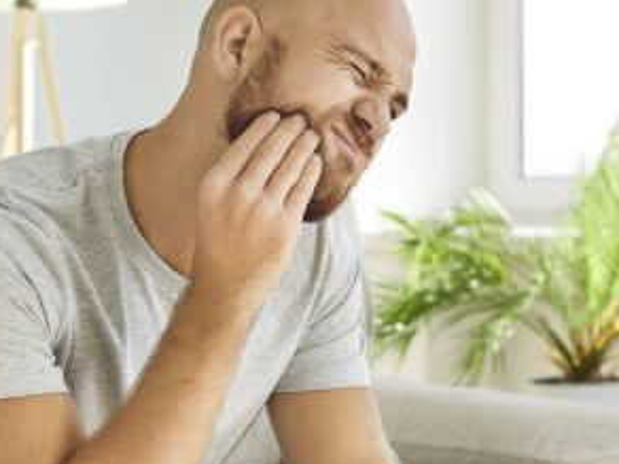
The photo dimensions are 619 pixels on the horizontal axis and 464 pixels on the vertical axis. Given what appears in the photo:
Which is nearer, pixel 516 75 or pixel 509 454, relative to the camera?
pixel 509 454

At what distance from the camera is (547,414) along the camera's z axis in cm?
277

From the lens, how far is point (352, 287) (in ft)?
6.71

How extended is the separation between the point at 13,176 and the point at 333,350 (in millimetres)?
365

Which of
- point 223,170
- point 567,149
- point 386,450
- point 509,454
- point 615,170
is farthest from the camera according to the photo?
point 567,149

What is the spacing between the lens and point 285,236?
167cm

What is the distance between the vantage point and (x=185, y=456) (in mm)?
1627

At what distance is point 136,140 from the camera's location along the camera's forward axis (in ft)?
6.21

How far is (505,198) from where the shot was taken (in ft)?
15.8

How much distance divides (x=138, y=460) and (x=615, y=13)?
10.4 feet

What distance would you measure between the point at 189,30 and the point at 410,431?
2014 mm

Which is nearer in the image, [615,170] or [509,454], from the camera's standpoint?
[509,454]

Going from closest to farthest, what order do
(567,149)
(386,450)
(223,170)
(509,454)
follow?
(223,170) < (386,450) < (509,454) < (567,149)

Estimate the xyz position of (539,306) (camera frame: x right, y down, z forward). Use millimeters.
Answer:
(483, 156, 4464)

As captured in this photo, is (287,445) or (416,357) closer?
(287,445)

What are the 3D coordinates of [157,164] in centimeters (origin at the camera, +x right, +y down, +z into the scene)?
(-13, -6, 185)

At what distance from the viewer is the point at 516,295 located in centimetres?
397

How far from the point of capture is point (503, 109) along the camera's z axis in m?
4.80

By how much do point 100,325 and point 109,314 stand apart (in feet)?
0.05

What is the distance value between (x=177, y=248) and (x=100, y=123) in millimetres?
2651

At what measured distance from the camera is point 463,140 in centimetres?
478

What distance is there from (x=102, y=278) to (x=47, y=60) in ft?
7.33

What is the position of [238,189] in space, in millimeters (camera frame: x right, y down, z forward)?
(-56, -33, 1667)
